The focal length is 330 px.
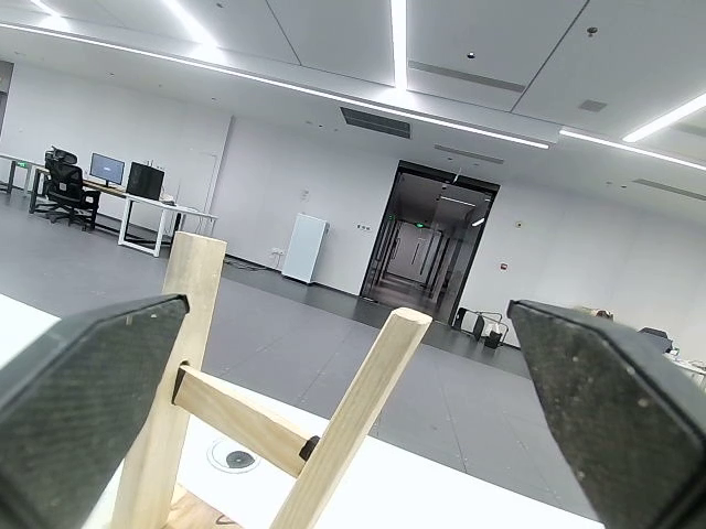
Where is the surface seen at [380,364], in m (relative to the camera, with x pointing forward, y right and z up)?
(0.179, 0.015, -0.043)

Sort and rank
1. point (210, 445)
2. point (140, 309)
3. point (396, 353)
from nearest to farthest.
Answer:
point (140, 309)
point (396, 353)
point (210, 445)

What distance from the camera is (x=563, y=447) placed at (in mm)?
71

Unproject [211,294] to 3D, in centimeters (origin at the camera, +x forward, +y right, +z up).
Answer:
(25.3, -10.6, -0.8)

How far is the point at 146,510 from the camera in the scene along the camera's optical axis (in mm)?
244

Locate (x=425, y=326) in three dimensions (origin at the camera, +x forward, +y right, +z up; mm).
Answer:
(182, 40, -23)

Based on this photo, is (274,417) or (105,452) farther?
(274,417)

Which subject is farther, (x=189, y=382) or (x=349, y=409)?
(x=189, y=382)

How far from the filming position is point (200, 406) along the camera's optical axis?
223mm

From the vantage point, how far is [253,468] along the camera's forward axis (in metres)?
0.35

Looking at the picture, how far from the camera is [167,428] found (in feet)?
0.78

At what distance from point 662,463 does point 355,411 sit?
0.15 meters

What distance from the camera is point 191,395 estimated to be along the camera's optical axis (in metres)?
0.23

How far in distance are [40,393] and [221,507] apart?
31.4 cm

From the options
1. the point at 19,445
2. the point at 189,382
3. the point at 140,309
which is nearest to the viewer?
the point at 19,445

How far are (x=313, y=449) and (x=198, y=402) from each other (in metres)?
0.09

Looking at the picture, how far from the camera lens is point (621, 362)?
0.185 feet

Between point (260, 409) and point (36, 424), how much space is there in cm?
17.6

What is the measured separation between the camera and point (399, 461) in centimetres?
44.3

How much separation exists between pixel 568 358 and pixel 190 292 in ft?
0.76

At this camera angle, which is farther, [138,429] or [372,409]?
[372,409]

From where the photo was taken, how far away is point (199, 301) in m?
0.24

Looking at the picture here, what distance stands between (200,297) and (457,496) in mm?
382
